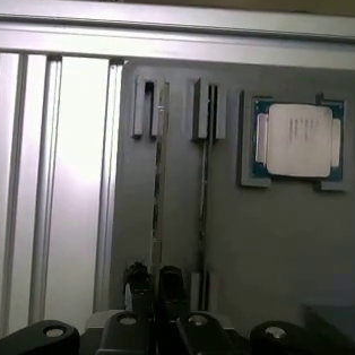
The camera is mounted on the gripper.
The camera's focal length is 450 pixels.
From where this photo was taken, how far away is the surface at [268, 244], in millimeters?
278 millimeters.
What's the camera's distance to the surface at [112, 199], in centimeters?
27.6 centimeters.
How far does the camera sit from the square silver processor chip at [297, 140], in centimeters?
26.6 centimeters.
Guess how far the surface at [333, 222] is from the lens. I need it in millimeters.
283 millimeters.
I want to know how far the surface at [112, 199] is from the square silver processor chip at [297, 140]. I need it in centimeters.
11.5 centimeters.
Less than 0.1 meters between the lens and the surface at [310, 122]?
No.
